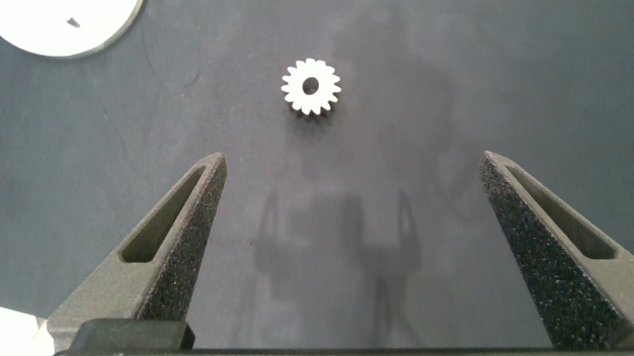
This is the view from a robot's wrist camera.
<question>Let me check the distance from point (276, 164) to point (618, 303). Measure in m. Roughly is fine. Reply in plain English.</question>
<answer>The distance separating point (276, 164) and point (618, 303) is roughly 0.23m.</answer>
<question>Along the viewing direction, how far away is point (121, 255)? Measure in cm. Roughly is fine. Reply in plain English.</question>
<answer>Looking through the camera, point (121, 255) is about 8cm away.</answer>
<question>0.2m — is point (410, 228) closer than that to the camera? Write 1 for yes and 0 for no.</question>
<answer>0</answer>
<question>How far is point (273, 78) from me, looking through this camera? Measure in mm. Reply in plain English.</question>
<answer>Point (273, 78) is at a depth of 275mm.</answer>
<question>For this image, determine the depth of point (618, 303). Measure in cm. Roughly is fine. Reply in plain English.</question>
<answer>The distance from the camera to point (618, 303) is 7cm.</answer>
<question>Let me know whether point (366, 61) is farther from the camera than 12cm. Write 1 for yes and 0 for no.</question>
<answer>1</answer>
